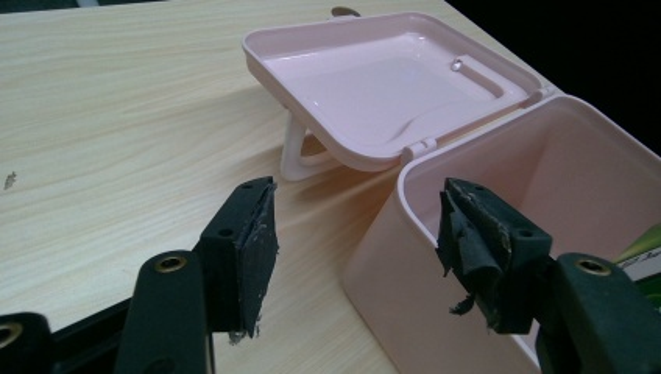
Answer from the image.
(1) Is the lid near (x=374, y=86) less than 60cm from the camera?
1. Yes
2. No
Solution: 1.
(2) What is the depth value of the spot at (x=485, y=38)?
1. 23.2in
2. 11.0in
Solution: 1.
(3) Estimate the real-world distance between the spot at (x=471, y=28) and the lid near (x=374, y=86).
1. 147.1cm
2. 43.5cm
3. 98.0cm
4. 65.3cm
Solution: 2.
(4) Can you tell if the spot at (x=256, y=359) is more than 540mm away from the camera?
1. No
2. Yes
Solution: 1.
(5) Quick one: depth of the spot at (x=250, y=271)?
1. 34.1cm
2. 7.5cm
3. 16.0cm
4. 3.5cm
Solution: 2.
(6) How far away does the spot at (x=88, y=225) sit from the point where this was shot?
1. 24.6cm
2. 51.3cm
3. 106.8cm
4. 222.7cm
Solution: 1.
